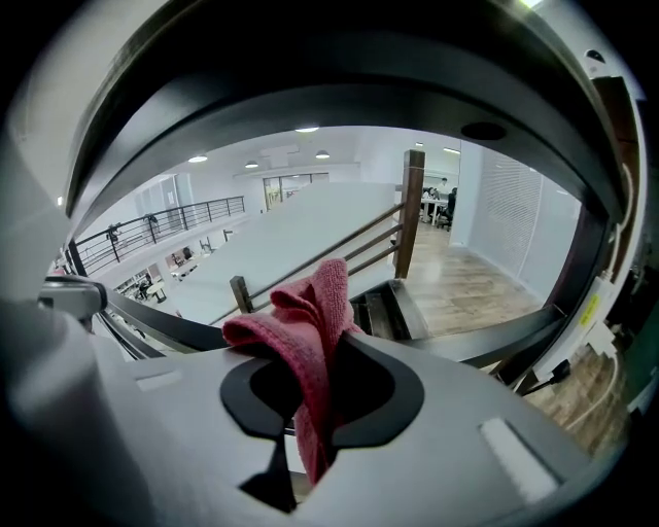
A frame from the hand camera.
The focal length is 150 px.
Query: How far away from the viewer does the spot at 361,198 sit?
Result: Its depth is about 130.4 cm.
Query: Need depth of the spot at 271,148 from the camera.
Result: Roughly 458.4 cm from the viewpoint.
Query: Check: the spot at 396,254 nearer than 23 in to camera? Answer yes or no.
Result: no
